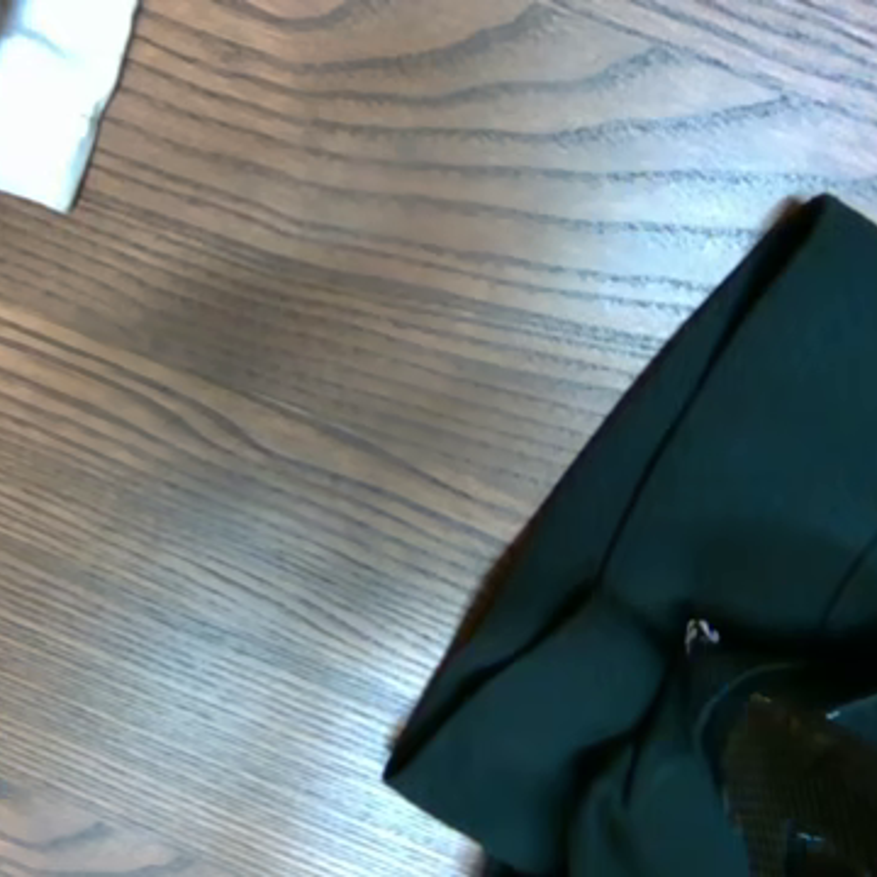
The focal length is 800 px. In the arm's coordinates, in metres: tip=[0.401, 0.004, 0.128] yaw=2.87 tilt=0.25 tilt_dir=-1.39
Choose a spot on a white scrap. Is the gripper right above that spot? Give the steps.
White scrap: at (42, 98)
Spot straight below the gripper: (413, 453)
Offset right in the image ≈ -0.096 m
Offset up in the image ≈ 0.094 m
Image right, in the arm's axes = (cos(yaw), sin(yaw)) = (cos(2.87), sin(2.87)) = (-0.963, 0.268)
Image up, in the arm's axes = (-sin(yaw), cos(yaw)) = (-0.268, -0.963)
Move = offset right · image right + offset up · image up = -0.096 · (-0.963, 0.268) + 0.094 · (-0.268, -0.963) = (0.067, -0.116) m
Target = tip + move = (0.401, 0.004) + (0.067, -0.116) = (0.468, -0.112) m
Length of the move = √(0.067² + (-0.116)²) = 0.134 m
Lined up (within 0.02 m)? 0.134 ≥ 0.02, so no
